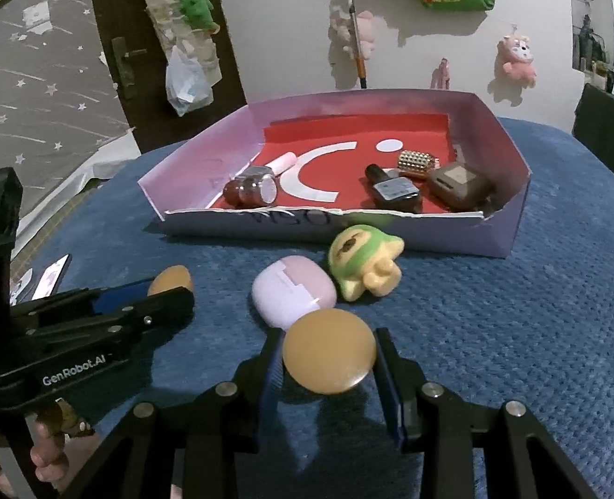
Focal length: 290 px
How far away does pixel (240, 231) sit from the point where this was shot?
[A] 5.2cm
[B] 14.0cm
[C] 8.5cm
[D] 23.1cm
[D]
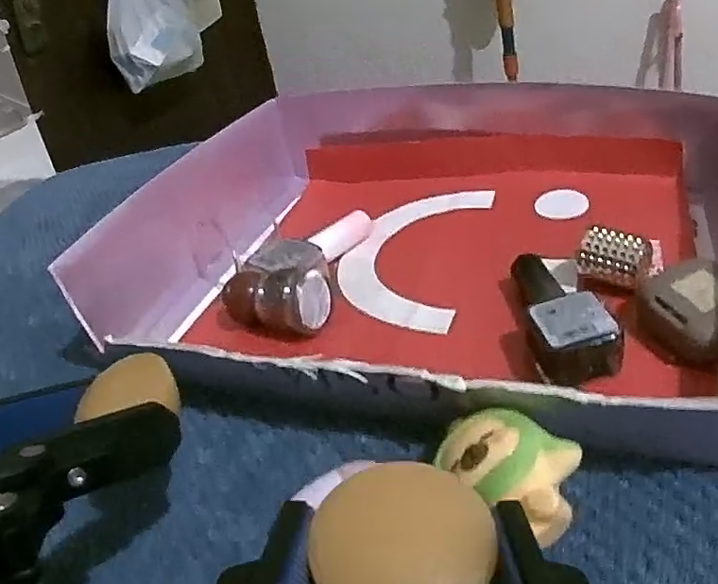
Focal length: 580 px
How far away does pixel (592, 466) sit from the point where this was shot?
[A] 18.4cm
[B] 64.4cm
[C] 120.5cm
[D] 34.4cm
[A]
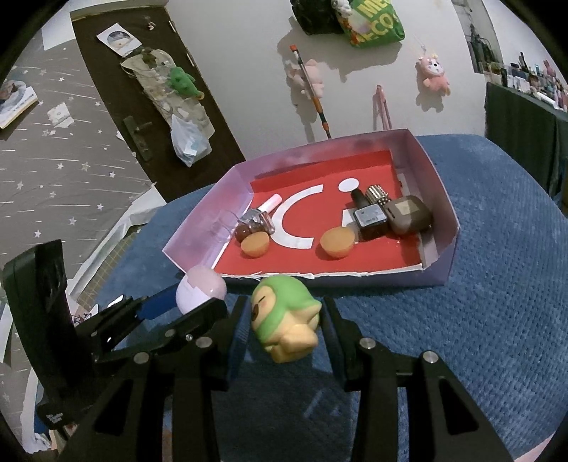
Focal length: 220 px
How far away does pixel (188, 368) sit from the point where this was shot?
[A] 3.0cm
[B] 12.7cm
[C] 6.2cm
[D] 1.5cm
[C]
